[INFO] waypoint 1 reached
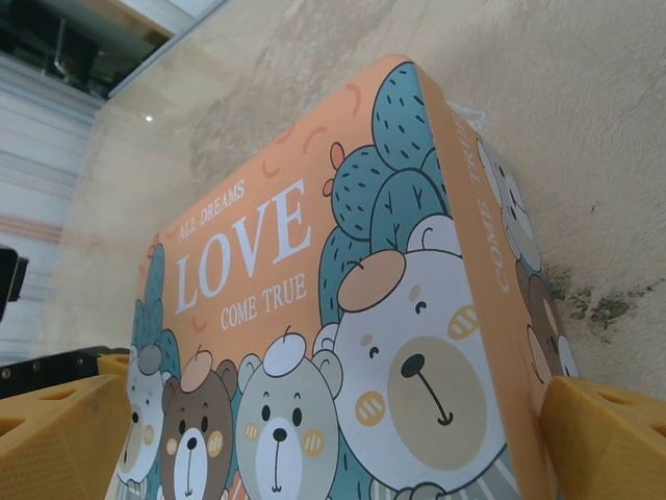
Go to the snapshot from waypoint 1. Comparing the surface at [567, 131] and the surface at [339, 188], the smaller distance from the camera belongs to the surface at [339, 188].
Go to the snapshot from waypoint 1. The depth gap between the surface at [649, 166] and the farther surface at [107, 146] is 0.488 m.
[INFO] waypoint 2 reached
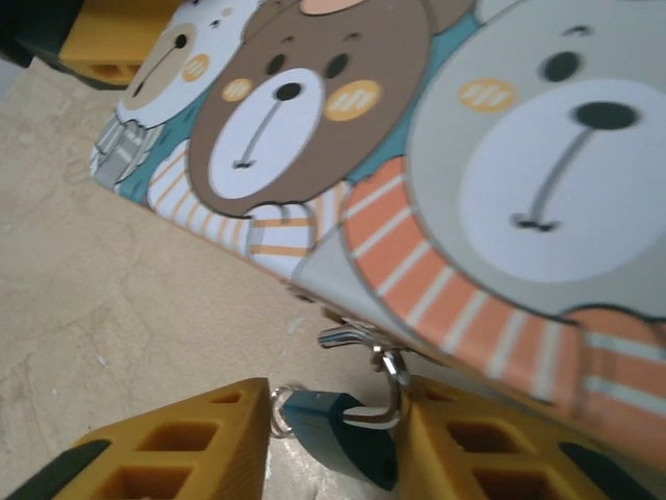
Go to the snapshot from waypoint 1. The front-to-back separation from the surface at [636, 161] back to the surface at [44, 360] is 0.081 m.
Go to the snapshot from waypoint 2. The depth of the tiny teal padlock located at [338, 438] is 0.088 m.
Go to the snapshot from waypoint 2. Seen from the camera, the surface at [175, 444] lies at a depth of 0.074 m.
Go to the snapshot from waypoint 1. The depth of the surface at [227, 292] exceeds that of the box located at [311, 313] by 0.034 m.
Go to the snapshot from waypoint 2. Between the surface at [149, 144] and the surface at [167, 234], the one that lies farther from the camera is the surface at [167, 234].
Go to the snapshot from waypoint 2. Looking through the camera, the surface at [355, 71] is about 0.062 m away.
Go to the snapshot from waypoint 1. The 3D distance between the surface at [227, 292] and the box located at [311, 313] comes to 0.047 m.
